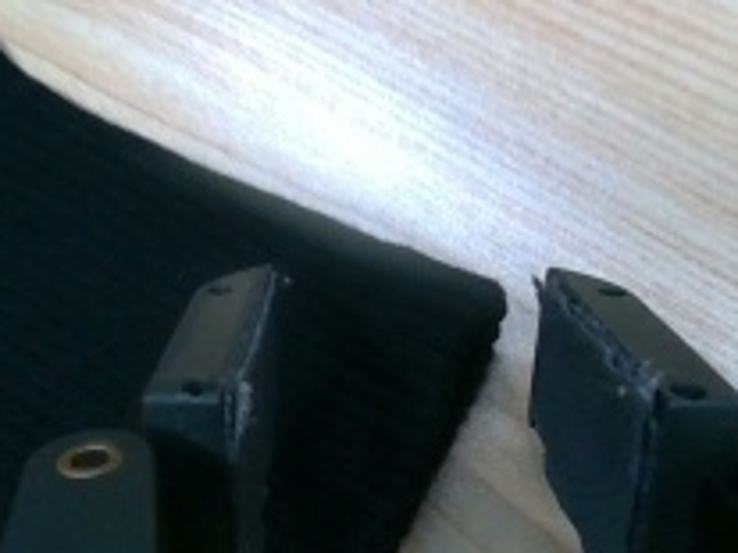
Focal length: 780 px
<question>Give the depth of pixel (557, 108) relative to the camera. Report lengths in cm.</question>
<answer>13.5 cm</answer>
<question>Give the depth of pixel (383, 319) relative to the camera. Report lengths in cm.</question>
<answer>10.2 cm</answer>
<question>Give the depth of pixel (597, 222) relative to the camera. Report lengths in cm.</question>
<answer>12.7 cm</answer>
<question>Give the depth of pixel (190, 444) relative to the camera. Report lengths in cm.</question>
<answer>7.1 cm</answer>
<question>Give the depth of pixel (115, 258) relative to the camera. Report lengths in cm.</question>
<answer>11.5 cm</answer>
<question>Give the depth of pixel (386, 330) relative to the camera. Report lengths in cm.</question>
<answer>10.1 cm</answer>
